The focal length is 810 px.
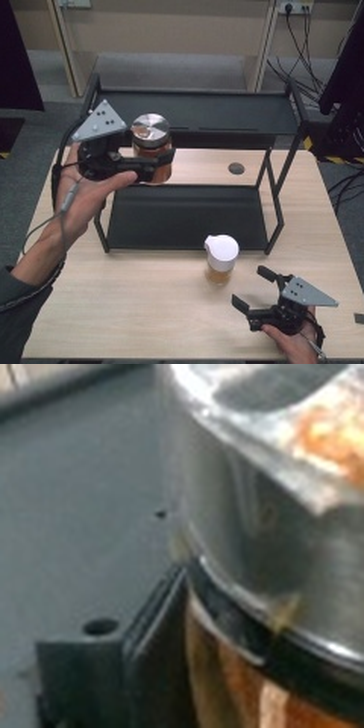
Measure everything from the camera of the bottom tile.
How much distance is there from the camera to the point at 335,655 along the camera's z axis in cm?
6.4

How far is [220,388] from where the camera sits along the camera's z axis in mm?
67

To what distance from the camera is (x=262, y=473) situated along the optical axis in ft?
0.198

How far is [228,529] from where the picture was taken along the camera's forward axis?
0.067 m

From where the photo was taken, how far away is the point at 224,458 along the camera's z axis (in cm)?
6.3

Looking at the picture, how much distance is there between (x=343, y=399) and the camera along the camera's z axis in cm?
6.3

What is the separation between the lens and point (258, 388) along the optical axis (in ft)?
0.217

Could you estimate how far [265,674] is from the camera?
0.072m
